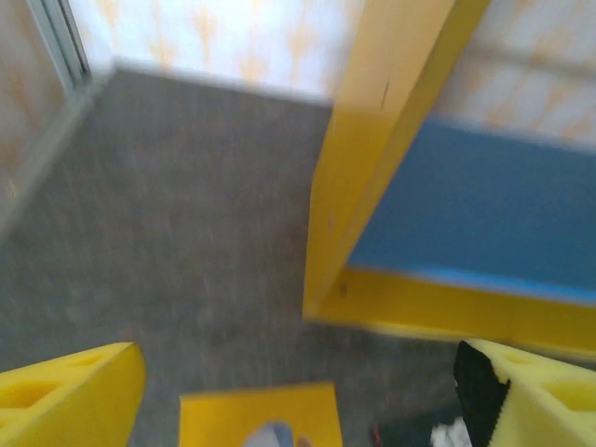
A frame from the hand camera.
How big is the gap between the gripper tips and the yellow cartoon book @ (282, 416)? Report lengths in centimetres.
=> approximately 28.2 centimetres
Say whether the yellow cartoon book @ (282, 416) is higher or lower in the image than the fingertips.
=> lower
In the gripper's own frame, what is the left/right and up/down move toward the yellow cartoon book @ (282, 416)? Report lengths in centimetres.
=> left 1.4 centimetres, down 23.4 centimetres
